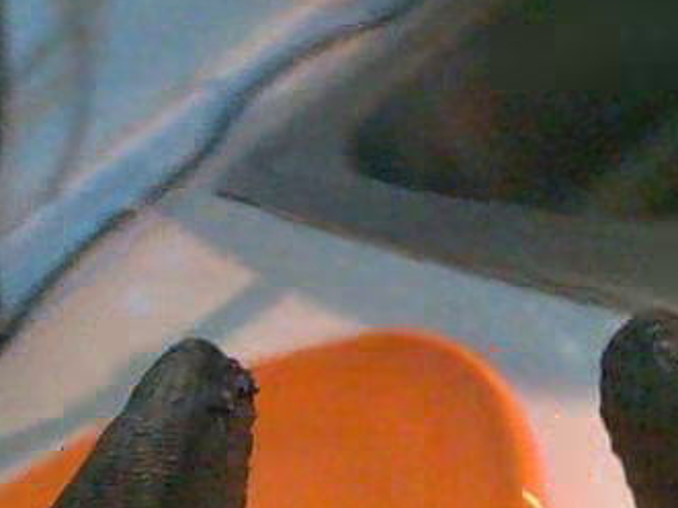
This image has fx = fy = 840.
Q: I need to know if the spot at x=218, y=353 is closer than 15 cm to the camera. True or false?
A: True
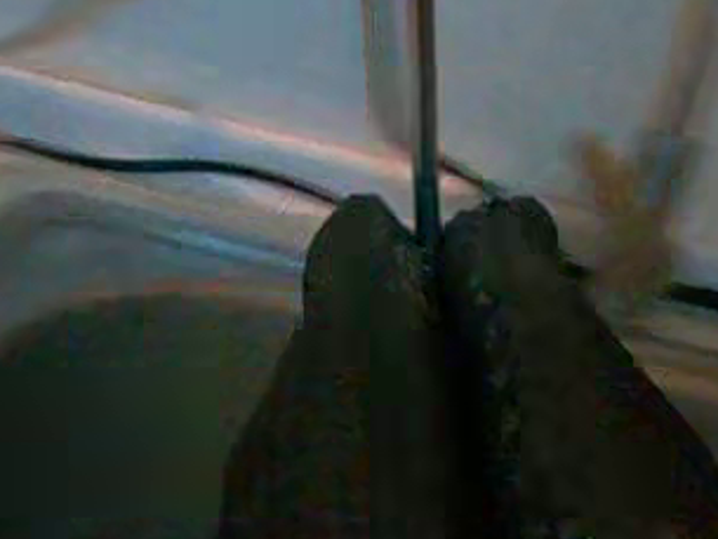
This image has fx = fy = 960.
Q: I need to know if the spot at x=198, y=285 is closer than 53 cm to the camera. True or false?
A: True
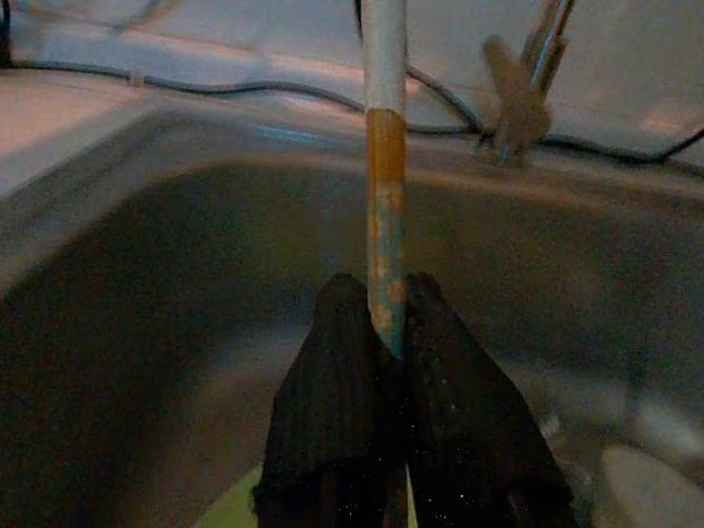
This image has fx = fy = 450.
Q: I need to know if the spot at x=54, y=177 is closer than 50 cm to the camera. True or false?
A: True
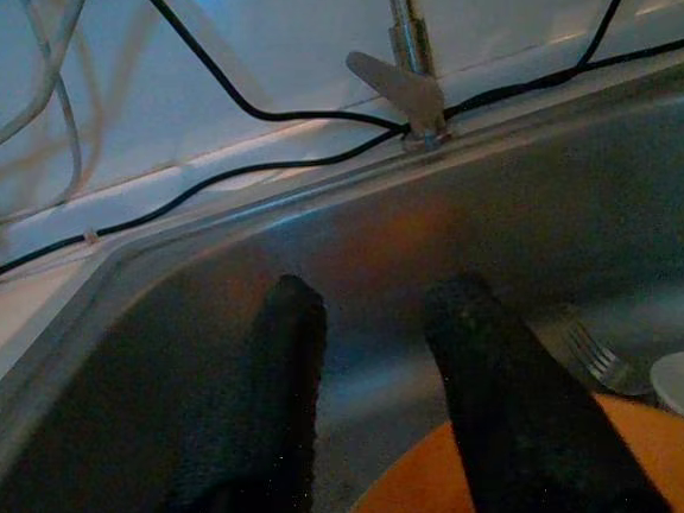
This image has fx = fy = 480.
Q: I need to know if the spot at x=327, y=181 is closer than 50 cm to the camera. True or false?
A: True
